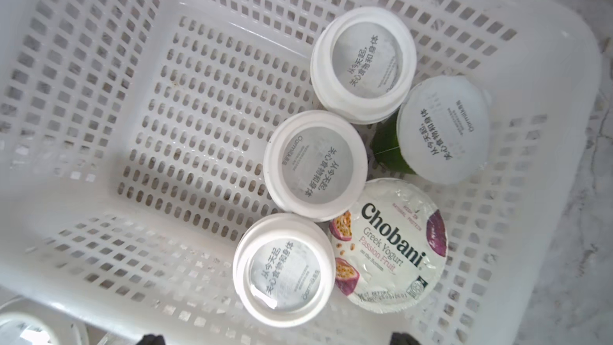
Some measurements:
> What's the grasp width for the white-lidded yogurt cup at pixel (x=314, y=155)? In centimetres, please. Roughly is fine. Reply in plain English.
The estimated width of the white-lidded yogurt cup at pixel (x=314, y=155) is 7 cm.
> What's farther from the viewpoint: the basket at pixel (x=132, y=75) or the white-lidded yogurt cup at pixel (x=314, y=155)? Reply in plain English.
Looking at the basket at pixel (x=132, y=75) and the white-lidded yogurt cup at pixel (x=314, y=155), the one further back is the basket.
